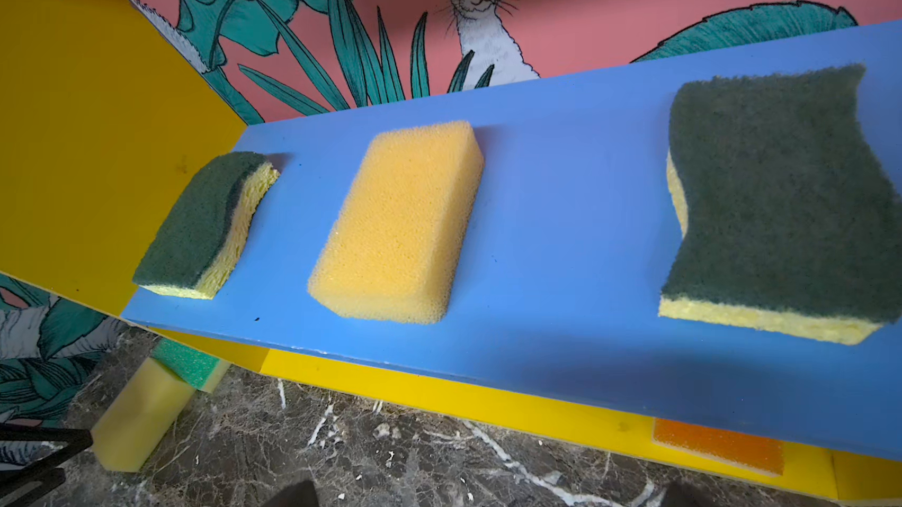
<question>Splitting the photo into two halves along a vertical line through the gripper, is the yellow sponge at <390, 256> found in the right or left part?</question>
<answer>Left</answer>
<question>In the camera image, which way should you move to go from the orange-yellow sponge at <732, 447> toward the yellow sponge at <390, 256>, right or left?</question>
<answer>Left</answer>
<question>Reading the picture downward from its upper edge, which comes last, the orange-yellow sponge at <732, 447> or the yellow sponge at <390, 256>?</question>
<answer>The orange-yellow sponge</answer>
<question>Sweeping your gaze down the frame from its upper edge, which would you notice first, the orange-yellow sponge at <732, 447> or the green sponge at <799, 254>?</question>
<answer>The green sponge</answer>
